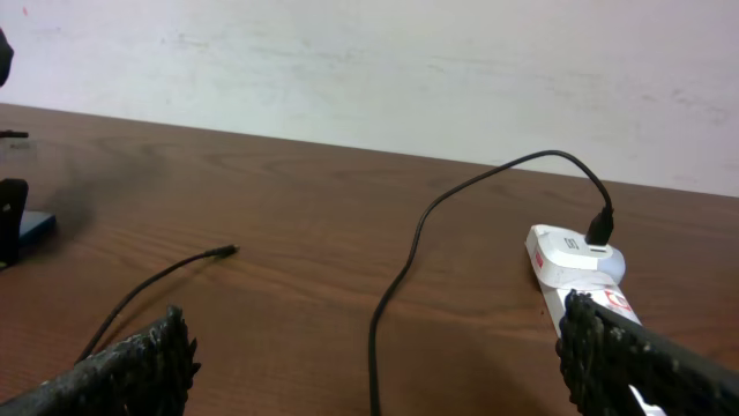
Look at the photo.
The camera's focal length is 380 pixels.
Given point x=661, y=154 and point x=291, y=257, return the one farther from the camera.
Point x=661, y=154.
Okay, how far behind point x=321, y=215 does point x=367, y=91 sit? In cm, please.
12.9 cm.
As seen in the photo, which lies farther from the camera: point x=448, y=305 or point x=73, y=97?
Point x=73, y=97.
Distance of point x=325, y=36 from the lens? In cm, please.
54.6 cm.
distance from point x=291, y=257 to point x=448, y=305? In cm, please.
16.0 cm.
